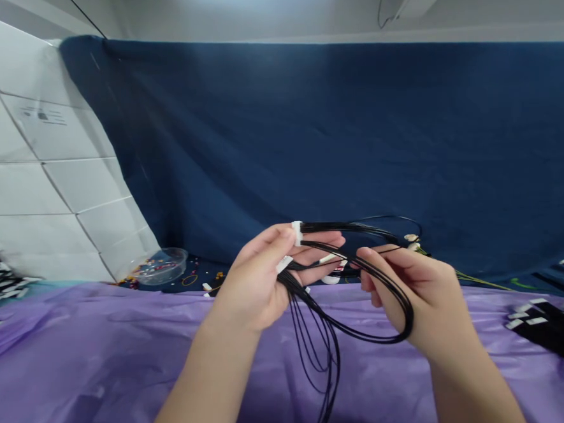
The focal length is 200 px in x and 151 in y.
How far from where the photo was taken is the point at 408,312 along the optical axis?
0.132 meters

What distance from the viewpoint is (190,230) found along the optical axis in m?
0.579

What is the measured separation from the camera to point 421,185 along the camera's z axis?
0.467 metres

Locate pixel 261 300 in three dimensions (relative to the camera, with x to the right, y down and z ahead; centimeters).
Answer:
(-1.6, 9.6, 16.4)

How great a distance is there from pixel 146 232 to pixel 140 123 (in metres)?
0.402

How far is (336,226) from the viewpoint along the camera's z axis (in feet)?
0.602

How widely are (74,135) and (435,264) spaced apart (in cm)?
64.8

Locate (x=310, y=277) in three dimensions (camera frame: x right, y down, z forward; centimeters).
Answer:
(2.7, 8.3, 19.0)

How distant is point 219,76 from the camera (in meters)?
0.400

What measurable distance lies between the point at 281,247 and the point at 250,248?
34 mm

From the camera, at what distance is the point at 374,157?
44.4 centimetres

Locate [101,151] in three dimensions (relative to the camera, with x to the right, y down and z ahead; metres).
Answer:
(-0.413, -0.183, 0.482)

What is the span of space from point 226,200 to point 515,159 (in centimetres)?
68.0

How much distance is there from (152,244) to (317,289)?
54.6 cm

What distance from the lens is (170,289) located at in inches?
19.60

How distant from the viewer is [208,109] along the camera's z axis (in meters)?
0.430

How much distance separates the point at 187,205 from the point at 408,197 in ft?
1.875

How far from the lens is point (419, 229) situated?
521 millimetres
